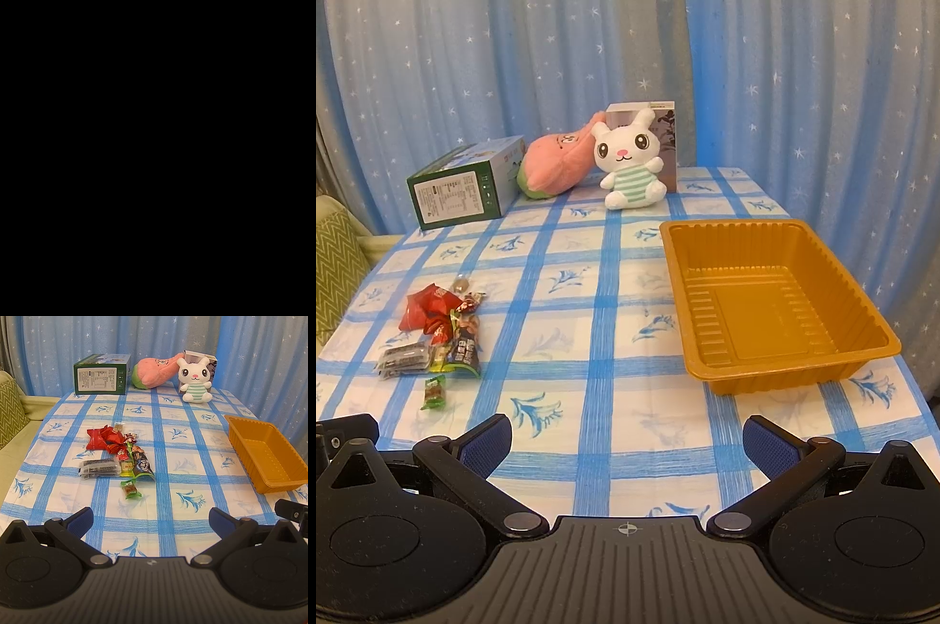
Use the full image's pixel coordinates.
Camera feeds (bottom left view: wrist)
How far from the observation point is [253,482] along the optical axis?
14.99 inches

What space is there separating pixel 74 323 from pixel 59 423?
2.585 ft

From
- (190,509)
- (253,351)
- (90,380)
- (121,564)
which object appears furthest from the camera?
(253,351)

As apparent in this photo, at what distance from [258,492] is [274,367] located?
792mm

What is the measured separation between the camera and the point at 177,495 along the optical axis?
345mm

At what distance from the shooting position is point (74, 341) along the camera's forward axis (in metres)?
0.79

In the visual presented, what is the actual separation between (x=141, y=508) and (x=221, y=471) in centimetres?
21.7

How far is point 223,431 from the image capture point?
0.54 m

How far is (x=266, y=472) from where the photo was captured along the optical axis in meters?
0.42

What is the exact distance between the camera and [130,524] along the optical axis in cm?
29.0

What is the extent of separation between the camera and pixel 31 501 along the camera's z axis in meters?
0.28

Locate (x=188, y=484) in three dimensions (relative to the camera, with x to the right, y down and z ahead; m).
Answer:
(0.073, 0.030, 0.369)

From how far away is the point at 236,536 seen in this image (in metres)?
0.07

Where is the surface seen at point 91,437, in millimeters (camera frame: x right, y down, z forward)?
(-149, -77, 402)

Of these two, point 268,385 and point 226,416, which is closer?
point 226,416

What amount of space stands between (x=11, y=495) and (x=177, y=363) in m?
0.71

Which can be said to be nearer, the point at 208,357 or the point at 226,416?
the point at 226,416
